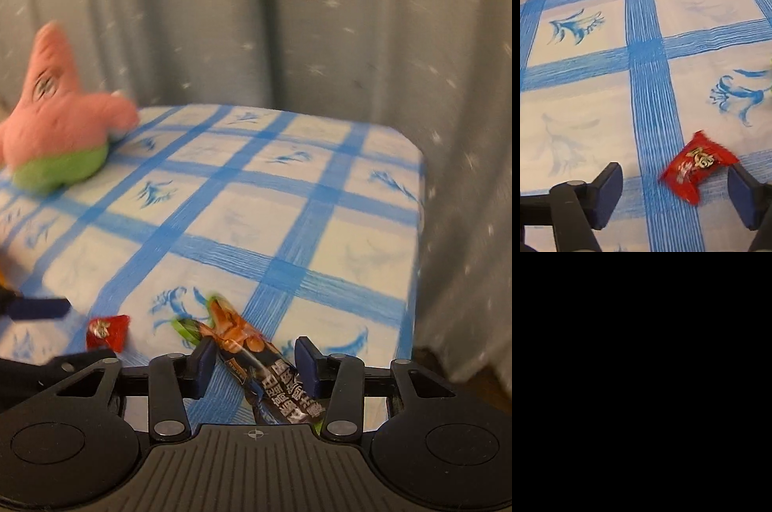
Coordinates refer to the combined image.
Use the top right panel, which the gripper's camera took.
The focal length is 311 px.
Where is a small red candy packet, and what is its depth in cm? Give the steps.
Pixel: (697, 163)
Endpoints: (676, 195), (719, 144)
Span in the image = √((719 - 676)² + (195 - 144)²) = 67 px
Physical span ≈ 3.7 cm
Depth = focal length × physical span / span in the image = 311 × 3.7 / 67 = 17.2 cm
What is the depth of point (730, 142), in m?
0.179
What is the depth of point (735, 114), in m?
0.190
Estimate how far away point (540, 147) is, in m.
0.189
